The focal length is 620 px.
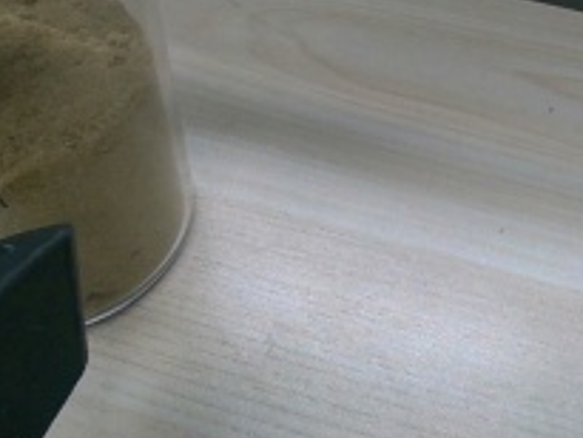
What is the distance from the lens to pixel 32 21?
0.092 metres

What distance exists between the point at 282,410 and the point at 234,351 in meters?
0.018

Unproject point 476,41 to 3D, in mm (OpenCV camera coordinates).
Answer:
(66, -63, 215)

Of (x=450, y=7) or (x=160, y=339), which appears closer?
(x=160, y=339)

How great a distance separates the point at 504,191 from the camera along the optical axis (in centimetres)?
17.5

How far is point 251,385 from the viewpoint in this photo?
142 millimetres

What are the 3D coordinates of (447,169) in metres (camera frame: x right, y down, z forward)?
(0.046, -0.015, 0.181)

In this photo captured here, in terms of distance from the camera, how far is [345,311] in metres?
0.153

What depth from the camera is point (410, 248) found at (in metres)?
0.164

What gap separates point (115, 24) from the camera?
4.10 inches

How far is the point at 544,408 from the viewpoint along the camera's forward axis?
138mm

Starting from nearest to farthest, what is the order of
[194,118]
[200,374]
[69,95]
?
[69,95] < [200,374] < [194,118]

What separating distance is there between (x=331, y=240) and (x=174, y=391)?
5.5 cm

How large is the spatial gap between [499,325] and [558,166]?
0.060 meters

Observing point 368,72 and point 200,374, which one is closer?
point 200,374

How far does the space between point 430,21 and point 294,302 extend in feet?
0.411

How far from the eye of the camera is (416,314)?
0.500ft

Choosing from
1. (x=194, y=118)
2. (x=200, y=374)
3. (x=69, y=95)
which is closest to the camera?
(x=69, y=95)

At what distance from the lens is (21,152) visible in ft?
0.342

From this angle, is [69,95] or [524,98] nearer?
[69,95]

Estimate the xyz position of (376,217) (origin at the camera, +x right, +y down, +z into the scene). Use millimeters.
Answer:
(24, 0, 170)

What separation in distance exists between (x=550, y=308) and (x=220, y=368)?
0.083m

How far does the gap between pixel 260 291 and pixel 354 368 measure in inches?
1.20
